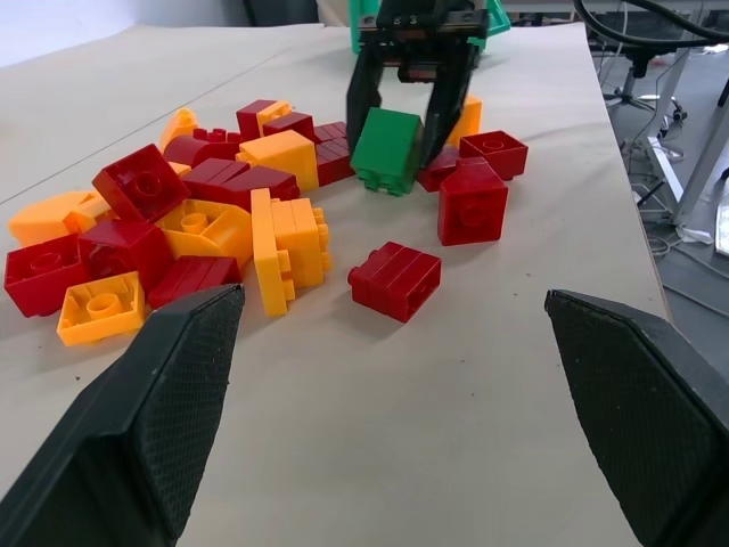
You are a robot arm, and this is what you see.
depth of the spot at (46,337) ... 20.0 cm
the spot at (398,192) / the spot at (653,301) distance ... 14.6 cm
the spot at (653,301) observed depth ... 19.3 cm
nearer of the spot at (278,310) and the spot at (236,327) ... the spot at (236,327)
